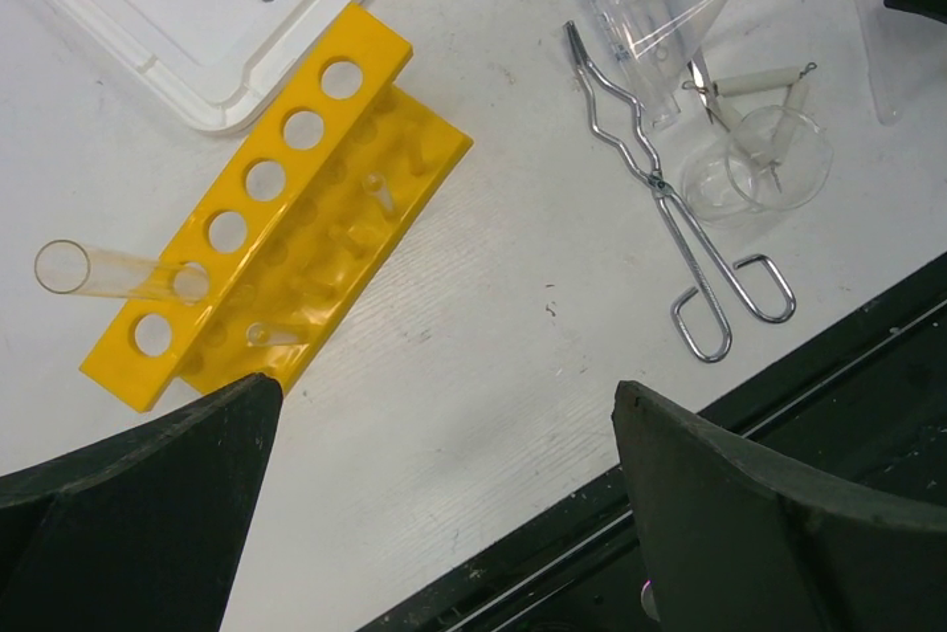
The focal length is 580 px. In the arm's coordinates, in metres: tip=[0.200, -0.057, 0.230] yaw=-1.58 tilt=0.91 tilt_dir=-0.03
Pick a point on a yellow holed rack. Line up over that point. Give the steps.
Yellow holed rack: at (289, 281)
Spot straight below the gripper: (451, 359)
Offset right in the picture ~ -0.101 m
Offset up in the picture ~ 0.049 m
Picture right, in the arm's axes = (cos(yaw), sin(yaw)) = (cos(-1.58), sin(-1.58)) = (-0.009, -1.000)
Picture up, in the arm's axes = (-sin(yaw), cos(yaw)) = (1.000, -0.009)
Move = offset right * picture right + offset up * picture up = -0.101 * (-0.009, -1.000) + 0.049 * (1.000, -0.009) = (0.050, 0.101) m
Target = tip + move = (0.200, -0.057) + (0.050, 0.101) = (0.250, 0.044) m
Distance to move = sqrt(0.050**2 + 0.101**2) = 0.113 m
Lined up to begin with (within 0.02 m)? 0.113 >= 0.02, so no
